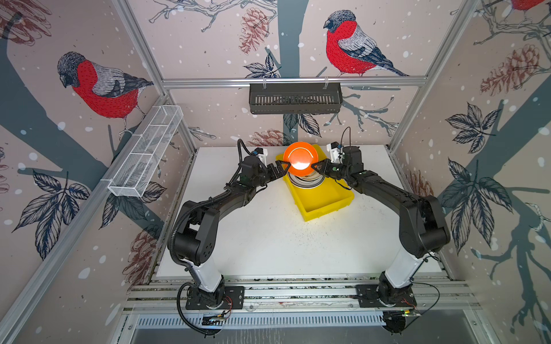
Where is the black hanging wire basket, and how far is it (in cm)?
(265, 98), 97.1 cm
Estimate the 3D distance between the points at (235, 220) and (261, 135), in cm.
53.0
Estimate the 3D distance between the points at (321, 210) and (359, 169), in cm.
24.5
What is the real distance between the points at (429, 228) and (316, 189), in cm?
54.7
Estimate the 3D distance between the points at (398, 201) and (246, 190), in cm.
44.3
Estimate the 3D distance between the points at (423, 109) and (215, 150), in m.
1.137
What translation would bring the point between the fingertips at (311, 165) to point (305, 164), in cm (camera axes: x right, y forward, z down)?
-2.9, 0.3, -0.5
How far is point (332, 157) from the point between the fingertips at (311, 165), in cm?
10.7
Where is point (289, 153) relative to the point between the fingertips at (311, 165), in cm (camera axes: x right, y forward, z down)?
-10.0, -0.2, -5.4
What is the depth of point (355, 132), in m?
1.232
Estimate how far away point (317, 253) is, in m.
0.856
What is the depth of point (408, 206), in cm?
49.7
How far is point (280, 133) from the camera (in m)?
1.225
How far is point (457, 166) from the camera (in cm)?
79.4
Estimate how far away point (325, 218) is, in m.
0.950
